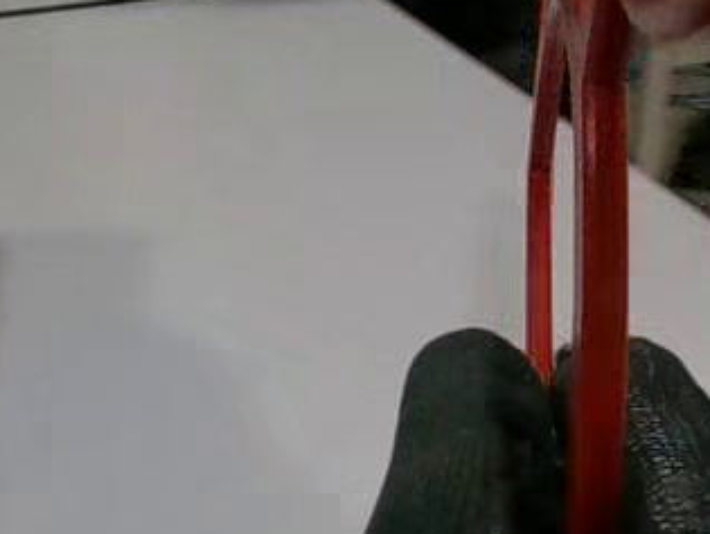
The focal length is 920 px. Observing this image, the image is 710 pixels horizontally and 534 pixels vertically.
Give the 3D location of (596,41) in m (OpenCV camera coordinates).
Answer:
(0.016, -0.015, 0.061)

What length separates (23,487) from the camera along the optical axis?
266mm

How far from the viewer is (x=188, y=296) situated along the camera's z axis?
0.349 m

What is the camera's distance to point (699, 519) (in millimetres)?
58

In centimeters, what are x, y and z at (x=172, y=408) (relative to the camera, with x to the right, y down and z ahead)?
(-5.5, 4.4, 29.0)

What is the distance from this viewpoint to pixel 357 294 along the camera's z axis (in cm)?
34.3

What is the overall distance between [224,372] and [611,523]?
0.251 metres

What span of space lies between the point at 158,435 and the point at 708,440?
0.763 feet

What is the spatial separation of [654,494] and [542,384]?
0.020 meters

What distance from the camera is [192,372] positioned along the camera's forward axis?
1.006 feet

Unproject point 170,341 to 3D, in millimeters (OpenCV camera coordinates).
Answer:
(-62, 26, 324)

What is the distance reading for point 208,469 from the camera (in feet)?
0.870

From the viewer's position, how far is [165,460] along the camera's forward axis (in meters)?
0.270

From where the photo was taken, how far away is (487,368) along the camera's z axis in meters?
0.076

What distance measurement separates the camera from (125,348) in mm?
321
